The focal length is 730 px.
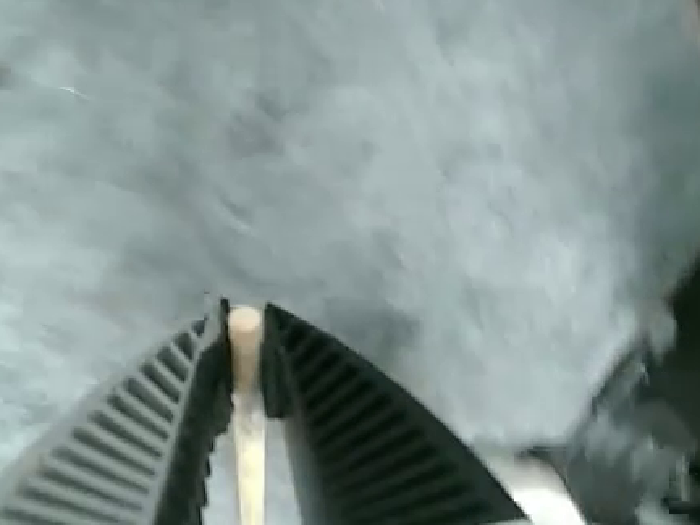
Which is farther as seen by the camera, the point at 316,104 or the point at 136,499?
the point at 316,104

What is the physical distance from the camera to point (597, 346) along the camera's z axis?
0.755 ft

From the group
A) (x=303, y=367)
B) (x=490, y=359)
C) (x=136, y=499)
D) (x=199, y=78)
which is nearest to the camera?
(x=136, y=499)

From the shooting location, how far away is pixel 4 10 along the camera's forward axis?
0.19 m

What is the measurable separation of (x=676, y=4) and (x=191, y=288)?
0.504 ft

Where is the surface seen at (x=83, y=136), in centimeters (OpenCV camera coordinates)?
(-7.5, -3.6, 20.1)

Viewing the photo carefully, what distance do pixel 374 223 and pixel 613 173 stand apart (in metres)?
0.07

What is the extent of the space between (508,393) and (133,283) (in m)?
0.12

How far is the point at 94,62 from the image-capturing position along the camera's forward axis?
19.3 centimetres

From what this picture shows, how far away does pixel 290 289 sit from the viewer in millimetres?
222

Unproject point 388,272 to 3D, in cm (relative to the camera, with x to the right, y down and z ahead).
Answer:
(1.2, 0.3, 22.0)

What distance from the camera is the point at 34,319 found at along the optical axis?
8.80 inches

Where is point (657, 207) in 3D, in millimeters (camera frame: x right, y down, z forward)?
(87, -16, 213)

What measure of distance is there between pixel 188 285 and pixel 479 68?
0.10 meters

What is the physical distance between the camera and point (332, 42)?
7.56 inches

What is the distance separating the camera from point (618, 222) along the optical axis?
21.4 cm

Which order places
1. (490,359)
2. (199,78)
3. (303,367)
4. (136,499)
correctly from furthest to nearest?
1. (490,359)
2. (199,78)
3. (303,367)
4. (136,499)

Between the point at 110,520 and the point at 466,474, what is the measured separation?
0.139 ft

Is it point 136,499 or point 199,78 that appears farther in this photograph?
point 199,78

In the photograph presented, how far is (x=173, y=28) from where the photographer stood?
0.19 meters

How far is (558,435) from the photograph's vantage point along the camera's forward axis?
0.796 ft

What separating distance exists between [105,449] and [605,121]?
161 mm
